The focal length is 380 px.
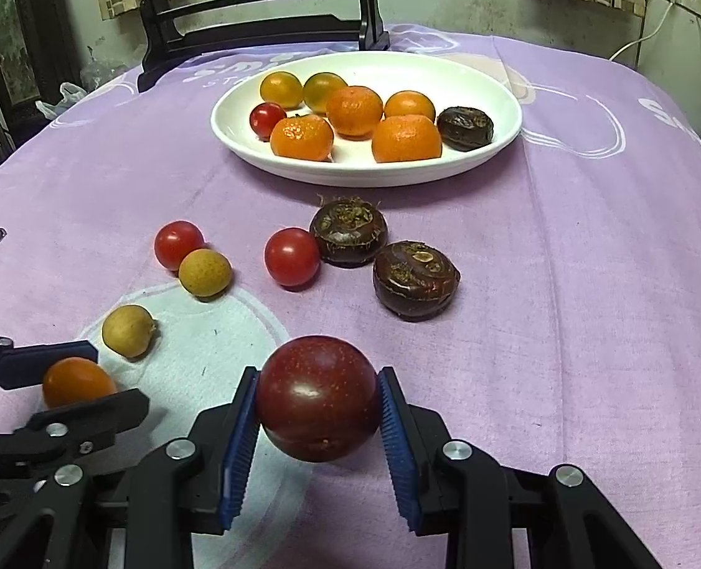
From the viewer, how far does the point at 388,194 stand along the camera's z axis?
24.5cm

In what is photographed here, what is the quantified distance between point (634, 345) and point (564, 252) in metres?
0.070

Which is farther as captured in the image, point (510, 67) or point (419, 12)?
point (419, 12)

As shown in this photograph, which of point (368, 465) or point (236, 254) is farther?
point (236, 254)

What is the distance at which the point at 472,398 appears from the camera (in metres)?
0.154

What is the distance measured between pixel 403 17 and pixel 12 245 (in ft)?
3.516

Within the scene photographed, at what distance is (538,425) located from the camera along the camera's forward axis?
0.464 ft

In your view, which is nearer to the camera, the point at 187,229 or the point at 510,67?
the point at 187,229

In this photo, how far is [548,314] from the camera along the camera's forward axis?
0.177 meters

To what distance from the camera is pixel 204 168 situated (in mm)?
281

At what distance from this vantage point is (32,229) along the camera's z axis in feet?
0.836

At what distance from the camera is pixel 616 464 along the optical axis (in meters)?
0.122

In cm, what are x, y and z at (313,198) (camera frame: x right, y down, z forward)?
(-2.4, -5.7, 24.7)

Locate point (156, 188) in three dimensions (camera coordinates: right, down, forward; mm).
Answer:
(-153, -77, 270)

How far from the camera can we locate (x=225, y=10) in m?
0.959

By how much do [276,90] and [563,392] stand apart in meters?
0.321

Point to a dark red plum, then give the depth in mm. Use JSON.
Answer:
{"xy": [316, 405], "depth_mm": 96}

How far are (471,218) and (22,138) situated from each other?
2040 mm
